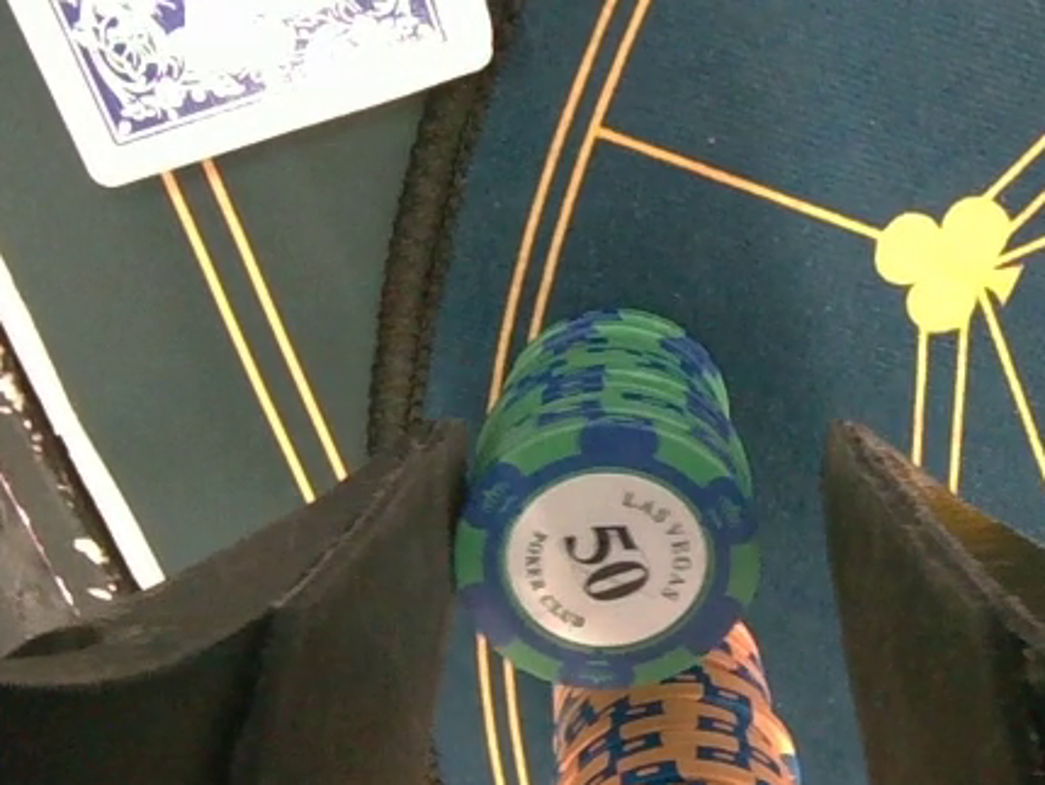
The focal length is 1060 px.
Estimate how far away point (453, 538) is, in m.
0.14
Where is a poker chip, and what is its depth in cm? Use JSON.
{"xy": [606, 555], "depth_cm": 13.5}
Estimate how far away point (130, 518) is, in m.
0.19
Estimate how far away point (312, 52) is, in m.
0.15
